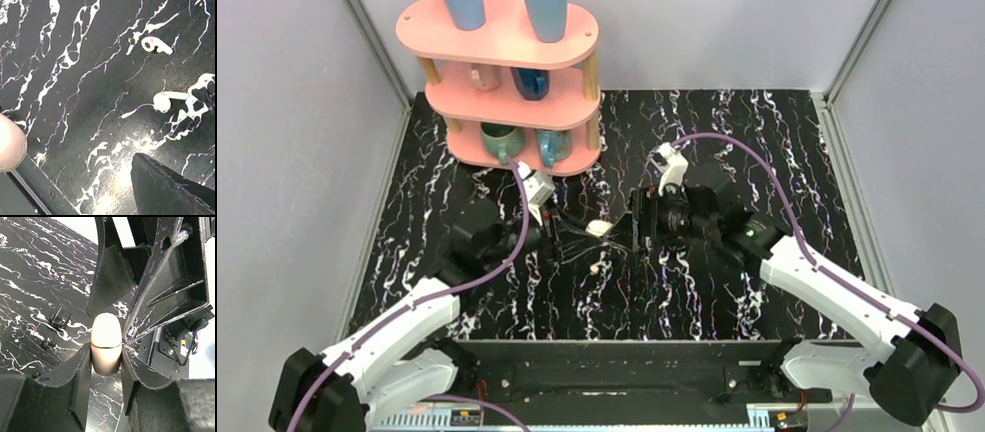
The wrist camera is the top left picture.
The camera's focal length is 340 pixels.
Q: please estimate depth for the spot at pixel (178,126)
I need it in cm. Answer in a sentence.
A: From the lens, the spot at pixel (178,126) is about 34.2 cm away.
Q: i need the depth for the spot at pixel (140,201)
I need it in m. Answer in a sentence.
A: Along the camera's viewing axis, the spot at pixel (140,201) is 0.136 m out.
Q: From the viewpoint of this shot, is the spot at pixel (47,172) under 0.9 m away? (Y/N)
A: Y.
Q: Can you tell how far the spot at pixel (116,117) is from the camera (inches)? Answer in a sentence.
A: The range from the camera to the spot at pixel (116,117) is 14.7 in.
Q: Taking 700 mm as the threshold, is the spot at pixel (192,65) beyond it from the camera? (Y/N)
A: N.
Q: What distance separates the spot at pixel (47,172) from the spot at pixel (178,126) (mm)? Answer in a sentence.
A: From the spot at pixel (47,172) to the spot at pixel (178,126) it is 168 mm.
